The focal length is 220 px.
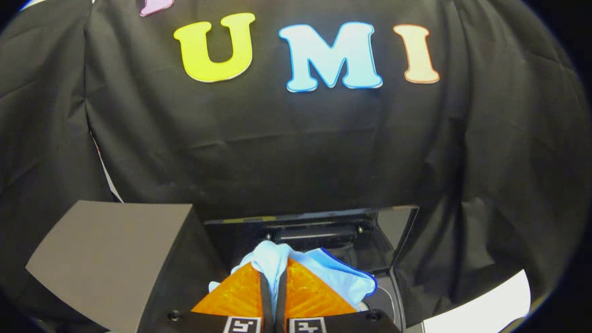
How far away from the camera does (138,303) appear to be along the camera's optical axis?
172mm

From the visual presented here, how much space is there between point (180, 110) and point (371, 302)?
98.9 cm

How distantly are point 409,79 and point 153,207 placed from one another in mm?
951

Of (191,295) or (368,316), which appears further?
(191,295)

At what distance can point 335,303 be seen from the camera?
0.081 metres

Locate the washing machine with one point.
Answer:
(395, 313)

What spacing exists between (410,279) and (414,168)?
815 millimetres

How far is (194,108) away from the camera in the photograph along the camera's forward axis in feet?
2.643

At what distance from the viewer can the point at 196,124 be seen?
32.84 inches

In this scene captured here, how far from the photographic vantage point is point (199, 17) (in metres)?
0.623

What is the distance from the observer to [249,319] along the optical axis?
0.062 m

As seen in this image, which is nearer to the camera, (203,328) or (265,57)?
(203,328)

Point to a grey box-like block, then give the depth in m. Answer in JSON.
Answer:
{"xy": [113, 259], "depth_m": 0.234}

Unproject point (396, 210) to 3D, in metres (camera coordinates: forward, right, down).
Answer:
(0.336, 0.171, 0.084)

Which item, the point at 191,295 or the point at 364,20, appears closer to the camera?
the point at 191,295

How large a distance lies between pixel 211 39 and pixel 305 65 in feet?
1.296

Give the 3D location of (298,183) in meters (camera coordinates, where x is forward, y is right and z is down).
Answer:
(0.957, 0.011, 0.084)

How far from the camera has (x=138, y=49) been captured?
617mm

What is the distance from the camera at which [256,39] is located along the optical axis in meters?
0.688
